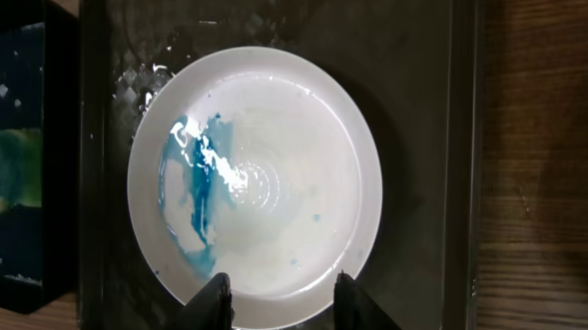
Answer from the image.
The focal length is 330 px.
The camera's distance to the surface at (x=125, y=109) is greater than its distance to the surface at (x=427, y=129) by 79 millimetres.
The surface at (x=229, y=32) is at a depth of 241 millimetres.
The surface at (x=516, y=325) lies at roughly 178 millimetres from the camera.
